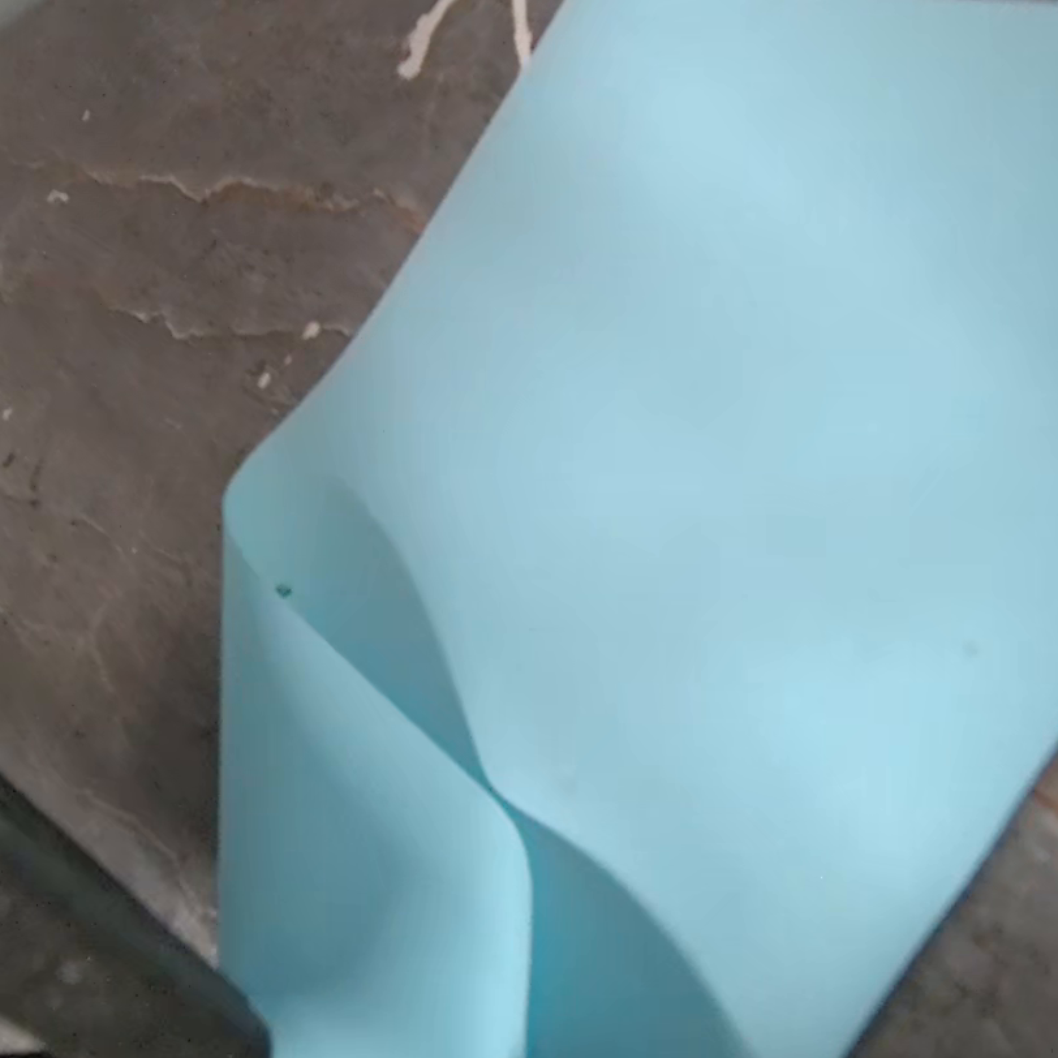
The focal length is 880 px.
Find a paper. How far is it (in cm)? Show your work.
Position in the image: (787, 418)
Opposite edges: (320, 383), (1004, 827)
Size in pixels = sqrt((1004 - 320)^2 + (827 - 383)^2) = 815 px
Real size: about 9.9 cm
Distance = focal length * real size / size in pixels = 880 * 9.9 / 815 = 10.7 cm
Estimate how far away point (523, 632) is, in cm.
10.7
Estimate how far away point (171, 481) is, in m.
0.133
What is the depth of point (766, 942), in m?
0.092
